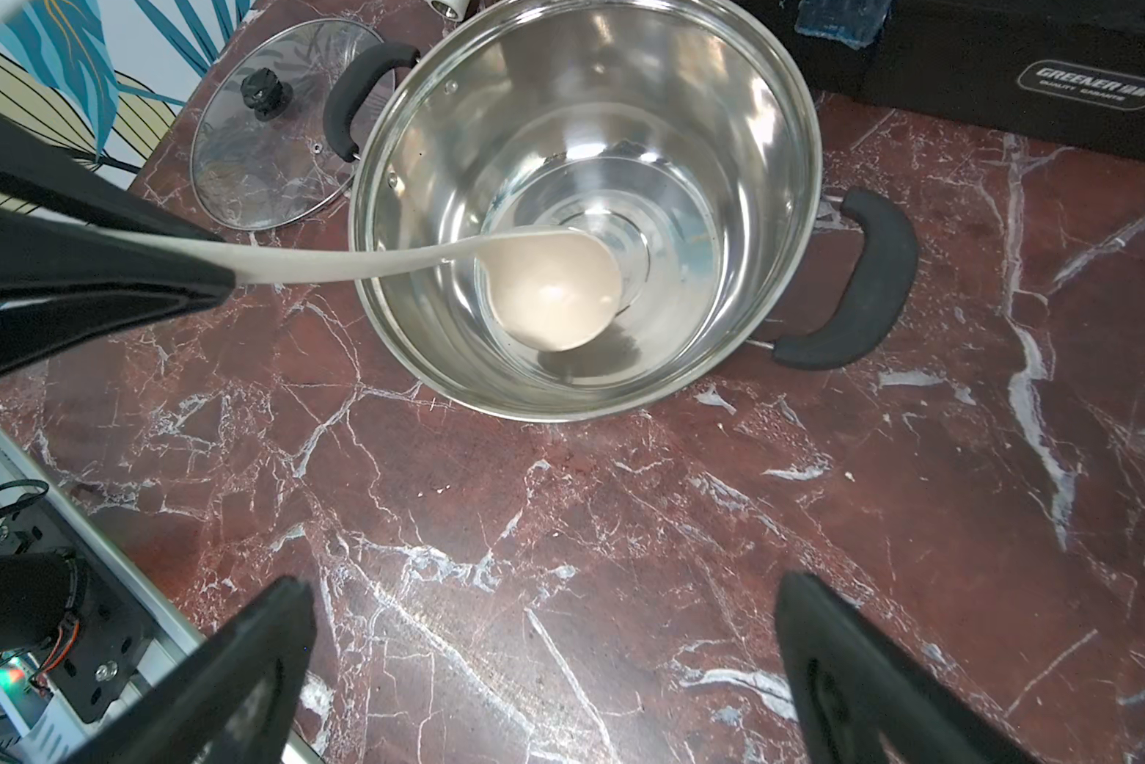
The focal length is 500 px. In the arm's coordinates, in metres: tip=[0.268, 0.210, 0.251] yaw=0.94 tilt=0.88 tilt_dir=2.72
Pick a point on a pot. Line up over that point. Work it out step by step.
Pot: at (611, 111)
Going straight down, the gripper lands at: (632, 556)
Offset right in the picture ≈ 0.008 m, ignoring height (the point only appears left of the landing spot because of the viewpoint)
Offset up in the picture ≈ 0.274 m
Picture right, in the arm's axes = (cos(yaw), sin(yaw)) = (cos(0.94), sin(0.94)) = (0.590, 0.808)
Picture up, in the arm's axes = (-sin(yaw), cos(yaw)) = (-0.808, 0.590)
Move = offset right × picture right + offset up × picture up = 0.008 × (0.590, 0.808) + 0.274 × (-0.808, 0.590) = (-0.217, 0.168) m
Goal = tip + move = (0.268, 0.210) + (-0.217, 0.168) = (0.051, 0.378) m
Distance to move = √((-0.217)² + 0.168²) = 0.274 m
Lined up to begin with (within 0.02 m)? 0.274 ≥ 0.02, so no
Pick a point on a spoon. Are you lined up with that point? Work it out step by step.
Spoon: at (552, 270)
Going straight down, the gripper lands at: (632, 556)
Offset right in the picture ≈ -0.032 m
Offset up in the picture ≈ 0.151 m
Picture right, in the arm's axes = (cos(yaw), sin(yaw)) = (cos(0.94), sin(0.94)) = (0.590, 0.808)
Picture up, in the arm's axes = (-sin(yaw), cos(yaw)) = (-0.808, 0.590)
Move = offset right × picture right + offset up × picture up = -0.032 × (0.590, 0.808) + 0.151 × (-0.808, 0.590) = (-0.141, 0.063) m
Goal = tip + move = (0.268, 0.210) + (-0.141, 0.063) = (0.127, 0.273) m
Distance to move = √((-0.141)² + 0.063²) = 0.154 m
Lined up (within 0.02 m)? 0.154 ≥ 0.02, so no
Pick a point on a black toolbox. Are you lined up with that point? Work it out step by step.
Black toolbox: at (1071, 22)
Going straight down, the gripper lands at: (632, 556)
Offset right in the picture ≈ 0.239 m
Offset up in the picture ≈ 0.231 m
Picture right, in the arm's axes = (cos(yaw), sin(yaw)) = (cos(0.94), sin(0.94)) = (0.590, 0.808)
Picture up, in the arm's axes = (-sin(yaw), cos(yaw)) = (-0.808, 0.590)
Move = offset right × picture right + offset up × picture up = 0.239 × (0.590, 0.808) + 0.231 × (-0.808, 0.590) = (-0.046, 0.329) m
Goal = tip + move = (0.268, 0.210) + (-0.046, 0.329) = (0.222, 0.539) m
Distance to move = √((-0.046)² + 0.329²) = 0.332 m
Lined up (within 0.02 m)? 0.332 ≥ 0.02, so no
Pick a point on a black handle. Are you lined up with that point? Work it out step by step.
Black handle: at (880, 282)
Going straight down, the gripper lands at: (632, 556)
Offset right in the picture ≈ 0.118 m
Offset up in the picture ≈ 0.102 m
Picture right, in the arm's axes = (cos(yaw), sin(yaw)) = (cos(0.94), sin(0.94)) = (0.590, 0.808)
Picture up, in the arm's axes = (-sin(yaw), cos(yaw)) = (-0.808, 0.590)
Move = offset right × picture right + offset up × picture up = 0.118 × (0.590, 0.808) + 0.102 × (-0.808, 0.590) = (-0.013, 0.156) m
Goal = tip + move = (0.268, 0.210) + (-0.013, 0.156) = (0.255, 0.366) m
Distance to move = √((-0.013)² + 0.156²) = 0.157 m
Lined up (within 0.02 m)? 0.157 ≥ 0.02, so no
